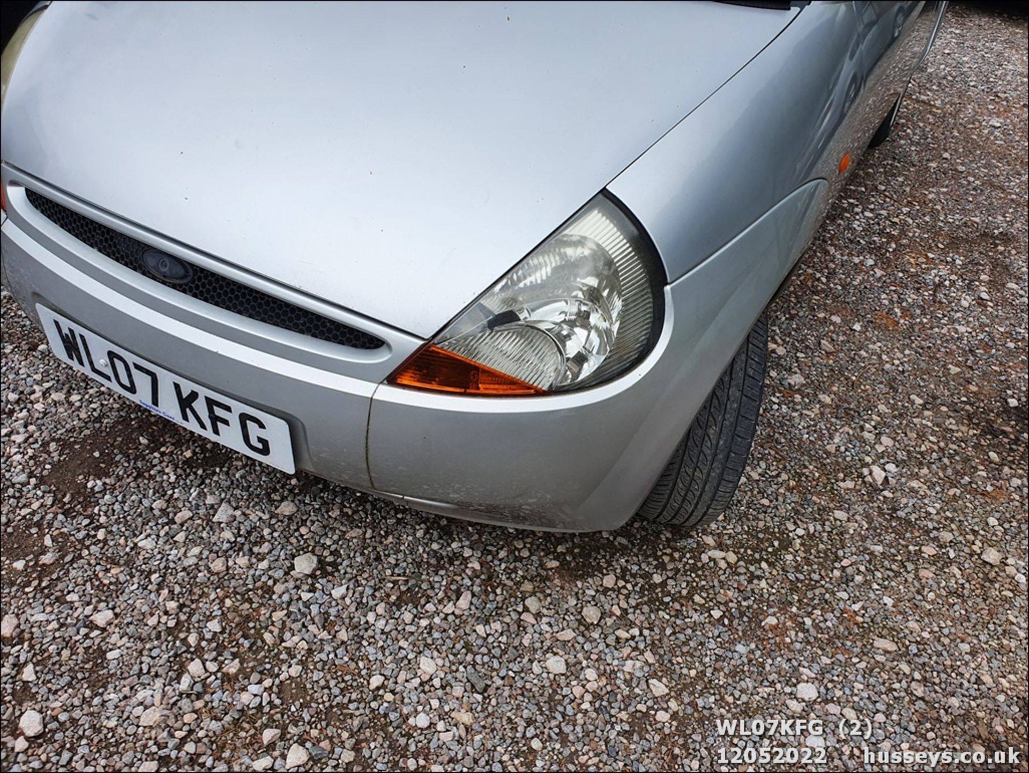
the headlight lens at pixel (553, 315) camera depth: 1.6 m
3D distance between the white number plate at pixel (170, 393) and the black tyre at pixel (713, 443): 0.9 m
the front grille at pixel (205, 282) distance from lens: 1.6 m
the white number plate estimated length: 0.5 m
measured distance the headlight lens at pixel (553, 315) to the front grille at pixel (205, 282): 0.5 m
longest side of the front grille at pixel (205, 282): 0.6 m
